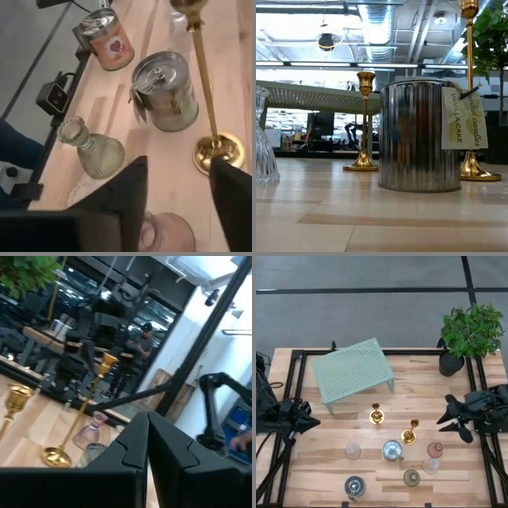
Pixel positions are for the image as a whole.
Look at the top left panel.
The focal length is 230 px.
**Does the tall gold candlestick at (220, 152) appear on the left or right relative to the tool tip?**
right

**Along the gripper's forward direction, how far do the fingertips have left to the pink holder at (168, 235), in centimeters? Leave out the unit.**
10.4

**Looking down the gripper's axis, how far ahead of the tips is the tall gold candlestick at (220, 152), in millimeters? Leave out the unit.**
171

